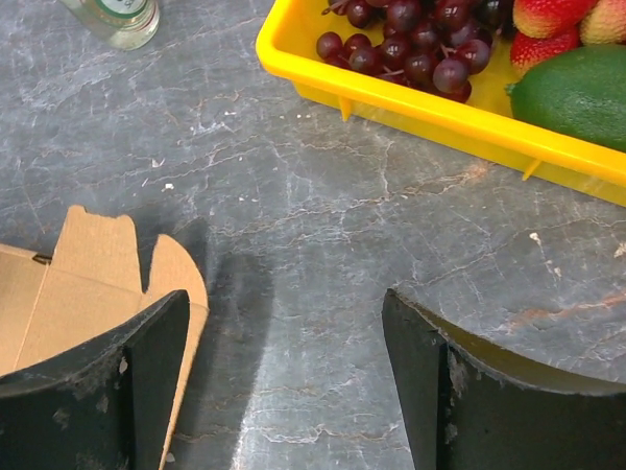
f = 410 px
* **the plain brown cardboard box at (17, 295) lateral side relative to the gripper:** left
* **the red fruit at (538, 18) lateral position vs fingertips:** 14cm to the right
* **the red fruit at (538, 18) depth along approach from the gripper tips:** 16cm
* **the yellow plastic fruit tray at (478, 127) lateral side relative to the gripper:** right
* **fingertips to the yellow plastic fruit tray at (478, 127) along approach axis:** 11cm
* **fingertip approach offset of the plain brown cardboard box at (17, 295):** 11cm
